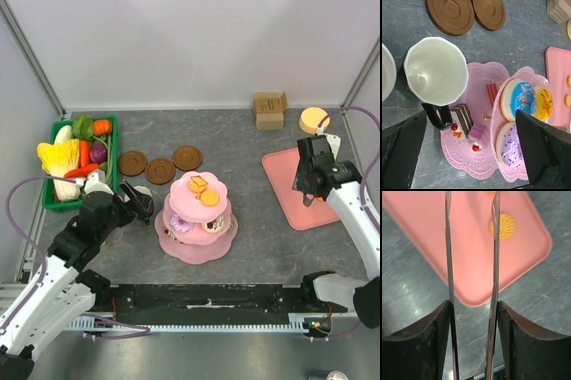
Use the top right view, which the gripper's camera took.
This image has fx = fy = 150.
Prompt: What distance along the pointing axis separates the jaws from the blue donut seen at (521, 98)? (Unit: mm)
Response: 61 mm

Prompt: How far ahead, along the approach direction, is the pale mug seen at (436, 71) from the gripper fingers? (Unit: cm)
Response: 11.2 cm

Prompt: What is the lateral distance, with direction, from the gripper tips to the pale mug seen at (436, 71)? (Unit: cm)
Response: left by 5.6 cm

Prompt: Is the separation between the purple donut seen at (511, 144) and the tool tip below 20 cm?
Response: yes

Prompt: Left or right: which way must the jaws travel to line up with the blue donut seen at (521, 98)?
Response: right

